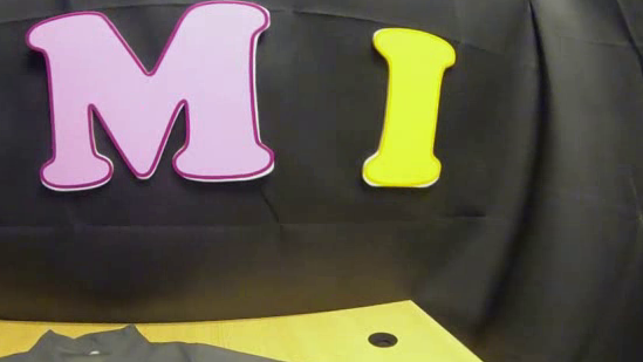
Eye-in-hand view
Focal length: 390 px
Operator: Tell me the distance between the camera and the point at x=301, y=50. Answer in metres. Leave out the unit.
Robot: 0.560
Operator: If I'm looking through this camera, how far away is the point at x=189, y=151? Answer in metres. Leave out the unit.
Robot: 0.521
Operator: how far apart the point at x=354, y=359 and the point at x=397, y=38
Answer in metres. Leave out the unit.
Robot: 0.616
Operator: Which of the point at x=266, y=38 and the point at x=397, y=38 is at the front, depth-wise?
Robot: point at x=266, y=38
Operator: Looking at this photo, what's the depth of the point at x=429, y=346? Answer in metres. Leave out the unit.
Robot: 0.620
